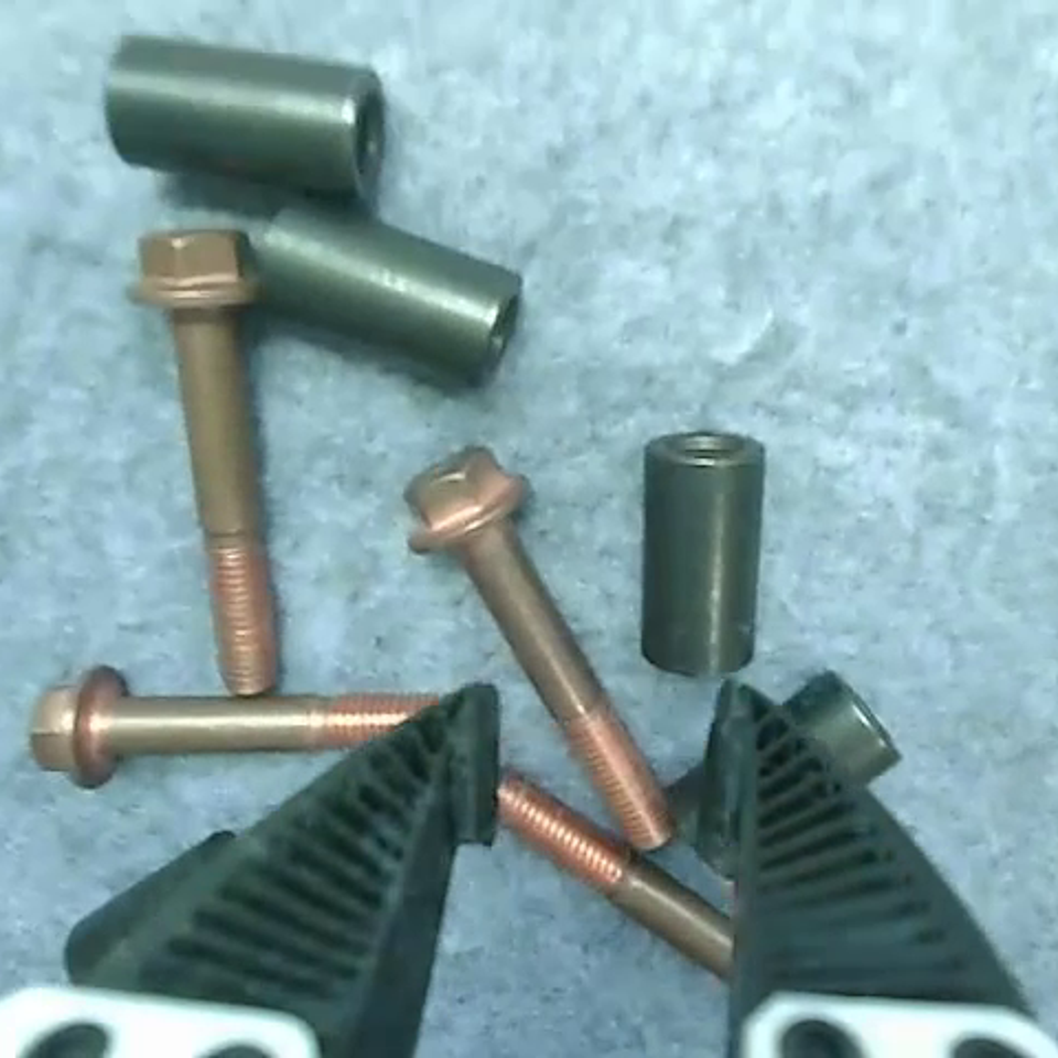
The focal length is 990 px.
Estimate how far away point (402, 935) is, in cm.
9.1
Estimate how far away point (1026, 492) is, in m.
0.152
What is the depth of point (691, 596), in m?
0.146
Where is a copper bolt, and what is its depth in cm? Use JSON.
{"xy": [199, 281], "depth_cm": 14.0}
